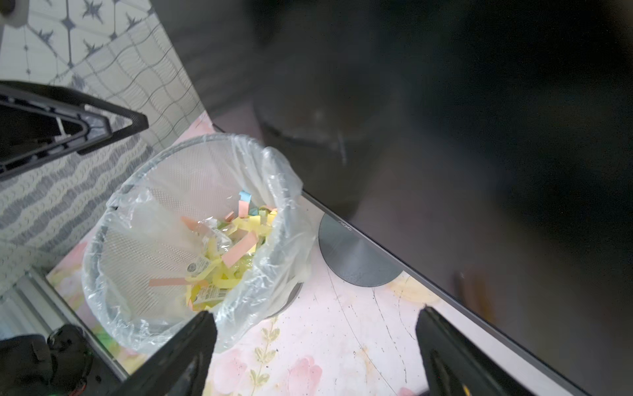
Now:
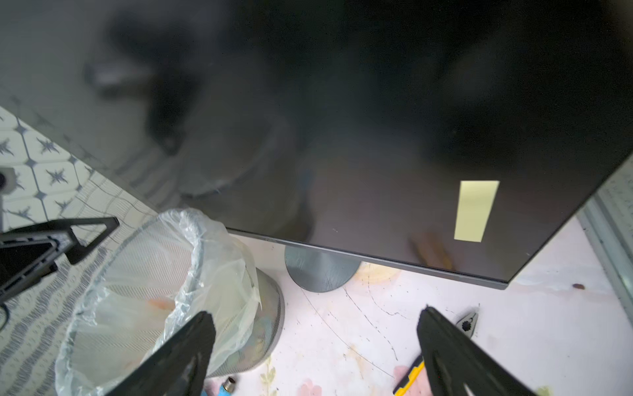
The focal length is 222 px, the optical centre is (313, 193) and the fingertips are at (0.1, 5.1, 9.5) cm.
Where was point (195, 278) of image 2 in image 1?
[281, 248]
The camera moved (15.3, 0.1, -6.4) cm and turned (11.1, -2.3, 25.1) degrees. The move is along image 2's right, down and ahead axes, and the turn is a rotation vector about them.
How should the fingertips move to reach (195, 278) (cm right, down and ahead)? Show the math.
In image 1: (281, 248)
Lens distortion: small
Without the rotation = (281, 248) rotated by (-11.1, 2.3, -25.1) degrees = (326, 302)
Parallax in x = 326 − 195 = 131 px
Pixels from centre = 326 − 313 = 13 px
Depth = (focal length × move right − pixels from centre × move ahead) / parallax = (222 × 15.3 − 13 × (-6.4)) / 131 = (3396.6 − (-83.2)) / 131 = 3479.8 / 131 = 26.6 cm
Right of the camera ≈ -14.2 cm
Down from the camera ≈ 9.5 cm
Offset = (right, down, depth) − fingertips = (-14.2, 9.5, 26.6) − (0.1, 5.1, 9.5) = (-14.3, 4.4, 17.1) cm
If I closed now, would that point be between the fingertips? no
